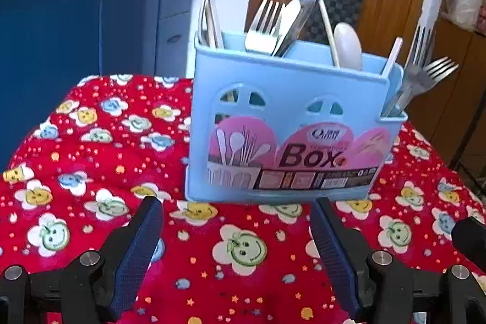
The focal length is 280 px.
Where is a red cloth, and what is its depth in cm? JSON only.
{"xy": [210, 317], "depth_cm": 15.0}
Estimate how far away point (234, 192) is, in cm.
23.6
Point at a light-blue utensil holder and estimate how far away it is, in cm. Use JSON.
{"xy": [291, 129], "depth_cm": 20.4}
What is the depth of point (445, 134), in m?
0.88
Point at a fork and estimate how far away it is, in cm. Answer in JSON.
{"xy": [261, 40], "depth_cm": 22.1}
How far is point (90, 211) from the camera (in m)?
0.20
